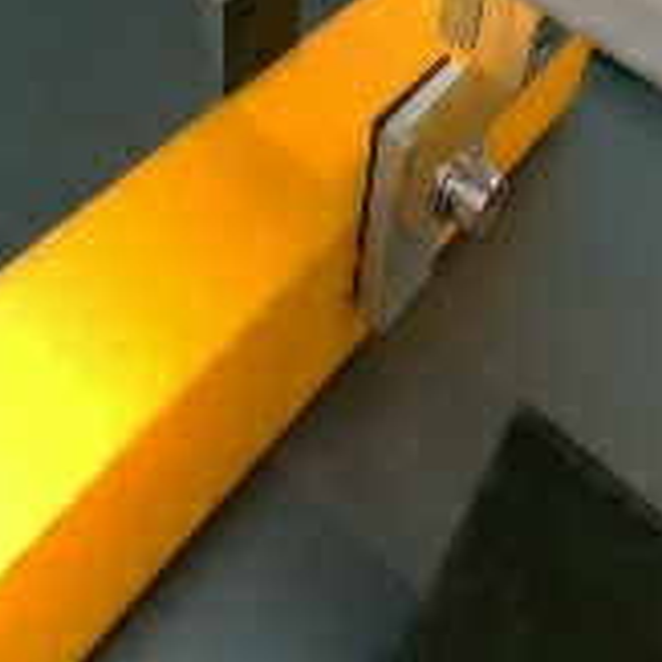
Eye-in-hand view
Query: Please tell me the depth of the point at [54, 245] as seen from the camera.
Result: approximately 10.9 centimetres
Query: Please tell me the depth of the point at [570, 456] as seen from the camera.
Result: approximately 10.3 centimetres
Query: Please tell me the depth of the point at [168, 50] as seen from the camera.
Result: approximately 22.7 centimetres
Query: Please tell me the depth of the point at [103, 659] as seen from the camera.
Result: approximately 11.9 centimetres
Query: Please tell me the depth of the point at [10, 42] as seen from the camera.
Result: approximately 22.6 centimetres
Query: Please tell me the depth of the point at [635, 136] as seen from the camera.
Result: approximately 21.0 centimetres
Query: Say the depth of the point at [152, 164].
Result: approximately 12.1 centimetres
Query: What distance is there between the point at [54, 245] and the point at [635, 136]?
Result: approximately 18.0 centimetres
